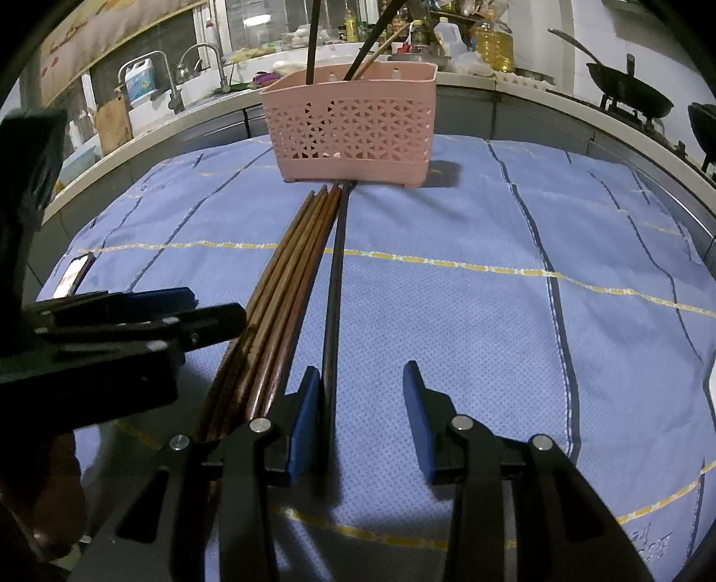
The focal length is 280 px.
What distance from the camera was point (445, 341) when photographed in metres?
0.136

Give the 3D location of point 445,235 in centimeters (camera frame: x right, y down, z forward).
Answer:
(6.1, -5.1, 18.7)

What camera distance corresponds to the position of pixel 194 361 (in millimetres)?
139

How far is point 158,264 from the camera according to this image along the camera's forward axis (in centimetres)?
19.8

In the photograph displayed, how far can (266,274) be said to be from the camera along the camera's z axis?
0.172 metres

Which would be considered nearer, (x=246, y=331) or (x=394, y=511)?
(x=394, y=511)

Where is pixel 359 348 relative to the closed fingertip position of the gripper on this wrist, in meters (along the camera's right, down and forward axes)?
(-0.002, -0.015, 0.010)

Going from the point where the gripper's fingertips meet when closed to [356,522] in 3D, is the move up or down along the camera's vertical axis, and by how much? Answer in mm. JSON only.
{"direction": "down", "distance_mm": 54}

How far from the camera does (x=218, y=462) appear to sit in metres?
0.063

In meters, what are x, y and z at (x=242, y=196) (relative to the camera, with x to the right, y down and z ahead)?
(-0.123, -0.115, 0.255)

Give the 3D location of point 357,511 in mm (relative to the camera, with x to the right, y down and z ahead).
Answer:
(-1, 86, 92)

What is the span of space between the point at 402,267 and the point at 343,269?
0.122 ft

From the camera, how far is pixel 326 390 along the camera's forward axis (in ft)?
0.412

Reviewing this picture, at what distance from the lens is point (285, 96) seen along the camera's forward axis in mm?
188

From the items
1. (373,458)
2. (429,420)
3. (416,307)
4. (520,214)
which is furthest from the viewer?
(520,214)

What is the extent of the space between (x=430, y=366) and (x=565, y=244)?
0.159m

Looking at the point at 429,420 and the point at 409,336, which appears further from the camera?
the point at 409,336

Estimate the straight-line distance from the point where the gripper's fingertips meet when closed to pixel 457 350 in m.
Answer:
0.050

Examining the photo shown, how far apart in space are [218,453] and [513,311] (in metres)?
0.156

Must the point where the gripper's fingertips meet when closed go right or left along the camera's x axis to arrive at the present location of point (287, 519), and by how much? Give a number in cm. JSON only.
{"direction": "left", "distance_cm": 3.3}

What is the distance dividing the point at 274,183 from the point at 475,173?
0.712 ft

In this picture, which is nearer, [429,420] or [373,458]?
[429,420]

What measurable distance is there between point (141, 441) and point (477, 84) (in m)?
1.002

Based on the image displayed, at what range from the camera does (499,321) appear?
0.457ft

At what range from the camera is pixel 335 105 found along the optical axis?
0.190 m

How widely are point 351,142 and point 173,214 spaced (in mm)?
218

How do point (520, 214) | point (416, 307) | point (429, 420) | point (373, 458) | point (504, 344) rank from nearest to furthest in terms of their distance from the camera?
point (429, 420) < point (373, 458) < point (504, 344) < point (416, 307) < point (520, 214)
